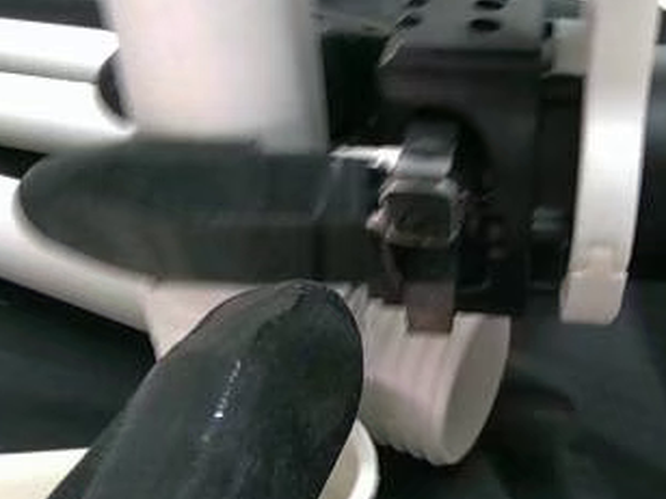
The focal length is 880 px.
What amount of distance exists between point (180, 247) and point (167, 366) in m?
0.073

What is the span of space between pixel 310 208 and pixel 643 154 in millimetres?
56

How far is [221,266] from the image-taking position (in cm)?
15.0

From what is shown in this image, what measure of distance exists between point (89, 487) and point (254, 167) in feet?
0.284

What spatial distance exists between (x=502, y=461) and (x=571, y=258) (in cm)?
9.4

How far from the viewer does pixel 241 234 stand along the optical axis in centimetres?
14.5

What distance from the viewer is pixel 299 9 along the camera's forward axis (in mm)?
153

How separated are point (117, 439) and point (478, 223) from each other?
0.092 meters

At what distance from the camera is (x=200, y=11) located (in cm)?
14.5

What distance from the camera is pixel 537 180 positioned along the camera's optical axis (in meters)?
0.147

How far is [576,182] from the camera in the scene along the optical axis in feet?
0.474

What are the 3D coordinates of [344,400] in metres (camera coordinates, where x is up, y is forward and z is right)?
(-0.016, 0.096, 0.002)

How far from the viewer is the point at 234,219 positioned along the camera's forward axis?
0.145 metres

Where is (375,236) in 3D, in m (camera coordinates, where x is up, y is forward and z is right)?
(0.002, 0.140, 0.007)

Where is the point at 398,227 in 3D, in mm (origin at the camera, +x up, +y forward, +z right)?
(3, 135, 10)

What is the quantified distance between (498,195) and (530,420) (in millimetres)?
108

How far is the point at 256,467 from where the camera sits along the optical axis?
0.069m

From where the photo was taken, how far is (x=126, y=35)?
5.98 inches
